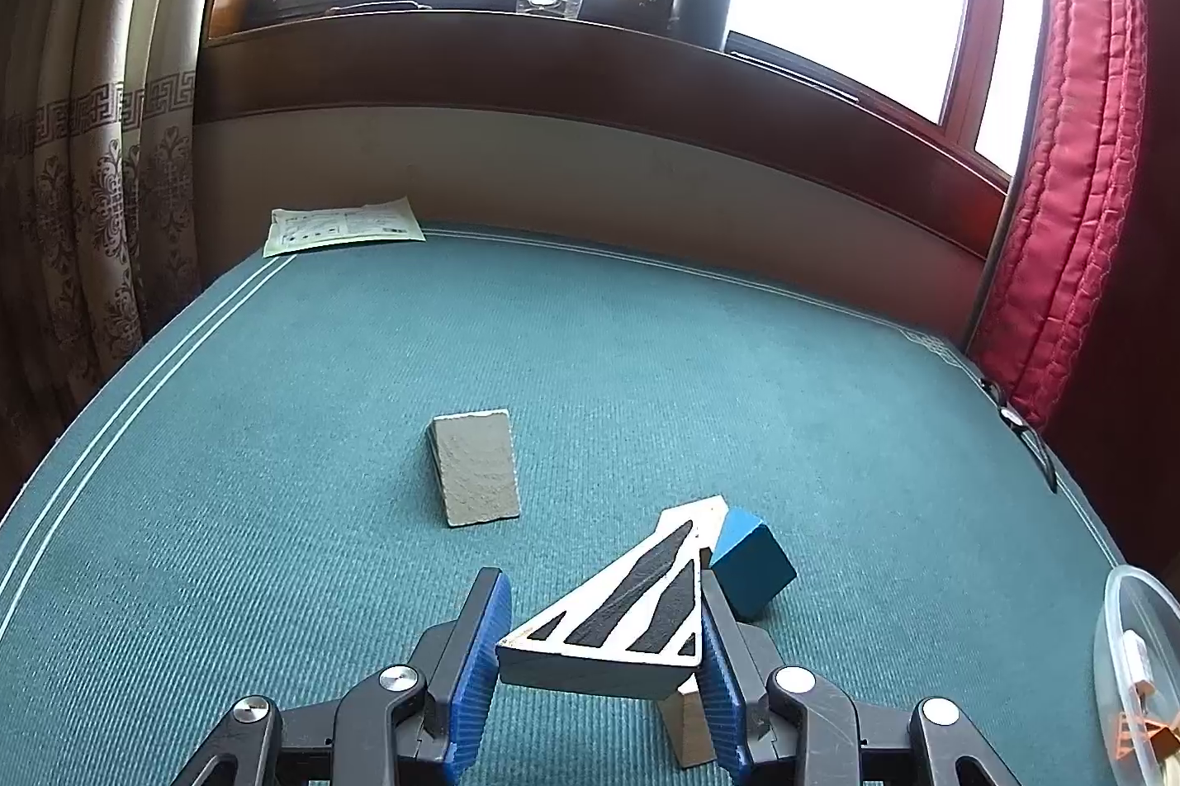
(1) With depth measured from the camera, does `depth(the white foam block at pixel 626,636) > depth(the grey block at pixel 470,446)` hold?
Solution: No.
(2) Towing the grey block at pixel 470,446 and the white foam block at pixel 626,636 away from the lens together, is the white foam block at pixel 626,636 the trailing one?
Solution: Yes.
